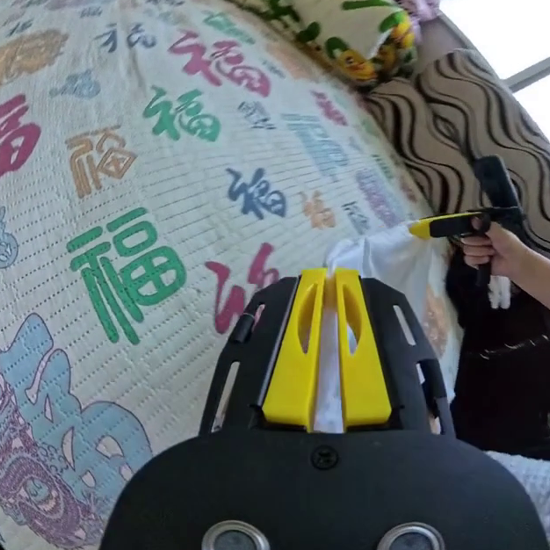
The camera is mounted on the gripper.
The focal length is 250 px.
**Question:** What's the camera's distance to the surface at [387, 141]? Answer in a sentence.
**Answer:** It's 730 mm away.

**Question:** Roughly how much farther back than the surface at [355, 406] is the surface at [206, 271]? Tell me briefly.
**Answer:** 174 mm.

**Question:** Locate the wide bed cover and estimate the distance from the camera (millimetres). (Use 'skip' if it's out of view.)
**Answer:** [126, 185], 212 mm

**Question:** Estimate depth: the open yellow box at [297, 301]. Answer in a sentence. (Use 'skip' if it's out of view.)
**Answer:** skip

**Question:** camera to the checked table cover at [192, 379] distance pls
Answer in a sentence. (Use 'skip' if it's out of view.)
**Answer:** skip

